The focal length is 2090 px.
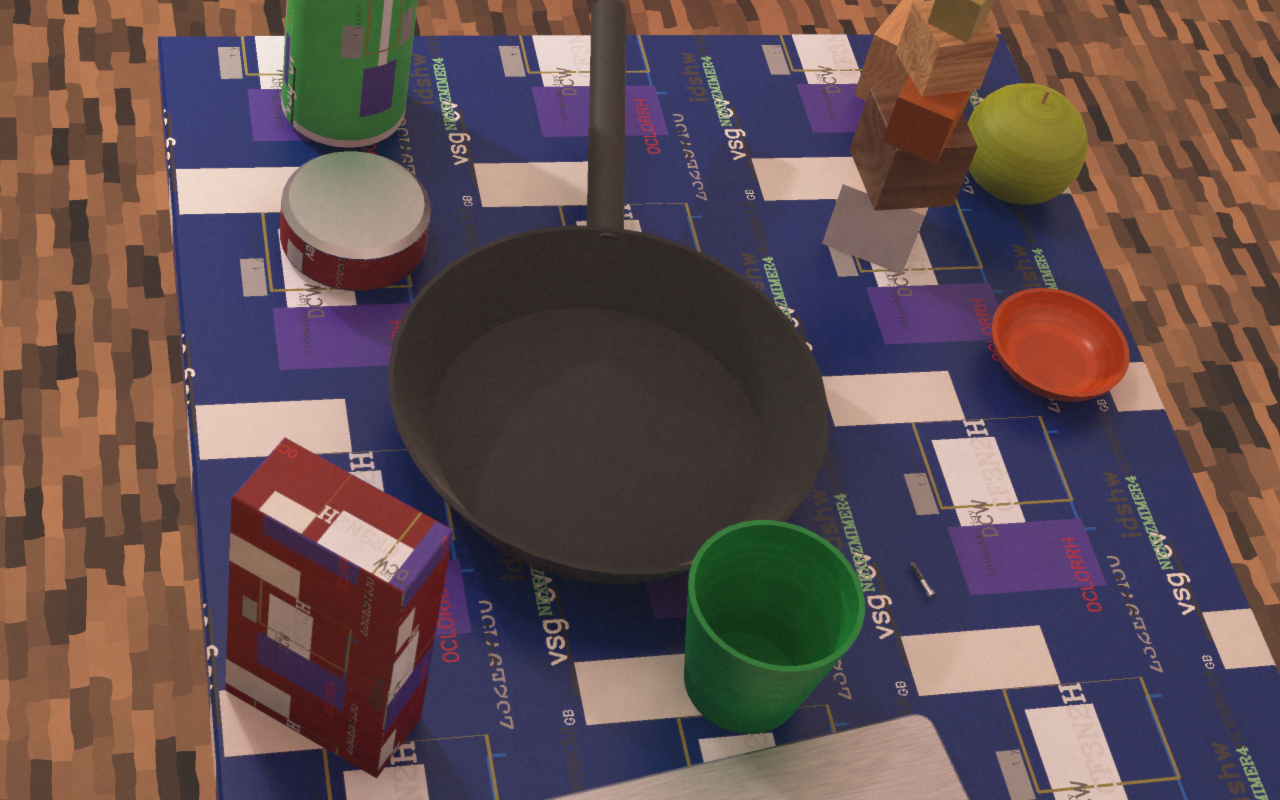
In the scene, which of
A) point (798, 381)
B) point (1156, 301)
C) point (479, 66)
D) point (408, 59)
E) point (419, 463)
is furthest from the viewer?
point (1156, 301)

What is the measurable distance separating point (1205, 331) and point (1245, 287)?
0.10 m

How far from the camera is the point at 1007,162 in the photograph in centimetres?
128.9

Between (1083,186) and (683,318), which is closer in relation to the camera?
(683,318)

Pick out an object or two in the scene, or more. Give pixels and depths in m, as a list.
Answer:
- cube (905, 170): 1.211 m
- cup (768, 619): 1.081 m

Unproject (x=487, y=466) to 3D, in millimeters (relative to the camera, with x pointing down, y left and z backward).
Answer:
(36, 82, -1129)

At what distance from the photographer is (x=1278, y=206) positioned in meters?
2.60

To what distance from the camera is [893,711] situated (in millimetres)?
1080

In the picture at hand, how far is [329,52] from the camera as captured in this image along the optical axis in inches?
47.28

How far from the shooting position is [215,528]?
107.9cm

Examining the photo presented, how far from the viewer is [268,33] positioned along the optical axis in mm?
2485

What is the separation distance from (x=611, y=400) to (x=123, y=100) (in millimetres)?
1375

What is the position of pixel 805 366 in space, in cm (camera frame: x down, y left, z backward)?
(-1.9, -9.2, -116.3)

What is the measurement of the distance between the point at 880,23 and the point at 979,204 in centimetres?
141.0

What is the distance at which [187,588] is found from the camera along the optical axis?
78.26 inches

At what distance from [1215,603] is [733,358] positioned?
0.989 feet

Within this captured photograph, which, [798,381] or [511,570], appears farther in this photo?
[798,381]

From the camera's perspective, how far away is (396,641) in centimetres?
91.0
